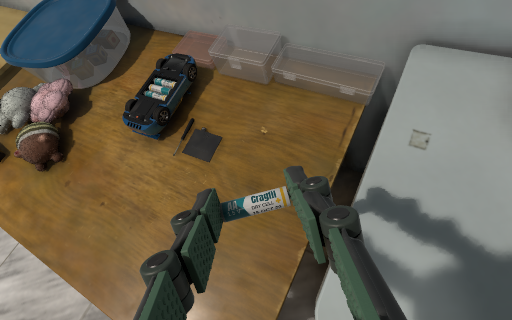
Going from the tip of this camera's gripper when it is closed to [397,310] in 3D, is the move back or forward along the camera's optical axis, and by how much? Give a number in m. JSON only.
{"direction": "back", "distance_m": 0.097}

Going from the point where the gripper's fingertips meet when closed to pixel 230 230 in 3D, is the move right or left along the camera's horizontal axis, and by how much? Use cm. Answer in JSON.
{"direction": "left", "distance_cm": 3.6}

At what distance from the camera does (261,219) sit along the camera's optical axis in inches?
14.96

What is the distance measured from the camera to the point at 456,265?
0.798ft

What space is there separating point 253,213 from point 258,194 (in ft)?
0.044

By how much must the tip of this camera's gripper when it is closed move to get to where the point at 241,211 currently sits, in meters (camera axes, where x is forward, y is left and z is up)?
(0.012, 0.008, -0.006)

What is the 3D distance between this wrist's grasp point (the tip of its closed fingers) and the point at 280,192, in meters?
0.023

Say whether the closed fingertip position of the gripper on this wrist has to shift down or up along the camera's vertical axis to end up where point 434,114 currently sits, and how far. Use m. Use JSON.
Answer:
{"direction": "up", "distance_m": 0.084}

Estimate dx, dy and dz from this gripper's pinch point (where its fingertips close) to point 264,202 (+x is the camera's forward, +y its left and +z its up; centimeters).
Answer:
(1.1, -0.7, 0.1)

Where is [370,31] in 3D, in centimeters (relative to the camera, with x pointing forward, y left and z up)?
(39.6, -17.2, 19.4)

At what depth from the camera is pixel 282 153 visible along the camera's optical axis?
16.59 inches

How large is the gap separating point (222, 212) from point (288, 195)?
0.153ft

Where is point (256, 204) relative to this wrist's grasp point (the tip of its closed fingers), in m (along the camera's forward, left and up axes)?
(0.012, -0.002, -0.001)

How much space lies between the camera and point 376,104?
51.9 cm

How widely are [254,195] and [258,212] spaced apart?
0.012 m

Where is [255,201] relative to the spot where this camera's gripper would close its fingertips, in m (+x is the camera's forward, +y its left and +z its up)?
(0.012, -0.001, 0.001)

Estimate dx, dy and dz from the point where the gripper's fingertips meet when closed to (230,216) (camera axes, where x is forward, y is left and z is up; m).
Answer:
(0.013, 0.016, -0.009)

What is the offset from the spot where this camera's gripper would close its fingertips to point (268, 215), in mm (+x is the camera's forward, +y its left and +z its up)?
(213, -20, -51)

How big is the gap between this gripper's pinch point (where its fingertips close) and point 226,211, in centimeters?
2.3

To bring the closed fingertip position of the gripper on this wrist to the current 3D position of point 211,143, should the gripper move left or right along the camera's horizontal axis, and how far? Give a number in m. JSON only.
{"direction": "left", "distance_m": 0.075}
